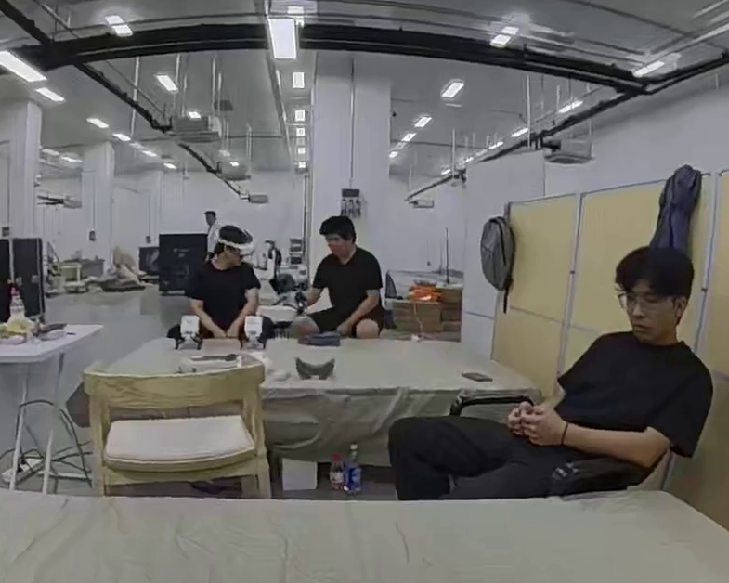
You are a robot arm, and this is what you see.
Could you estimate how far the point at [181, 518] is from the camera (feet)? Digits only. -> 3.2
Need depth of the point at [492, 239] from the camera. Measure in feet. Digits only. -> 10.9
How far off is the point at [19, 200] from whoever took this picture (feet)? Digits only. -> 21.8
